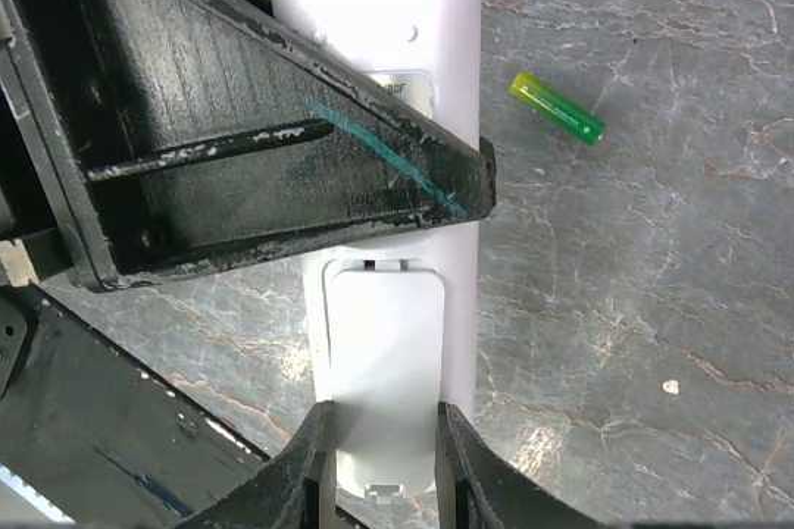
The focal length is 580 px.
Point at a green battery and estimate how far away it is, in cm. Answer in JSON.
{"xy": [543, 99], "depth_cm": 23.7}
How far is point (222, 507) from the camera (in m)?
0.085
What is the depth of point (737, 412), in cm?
25.0
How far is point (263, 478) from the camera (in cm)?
9.6
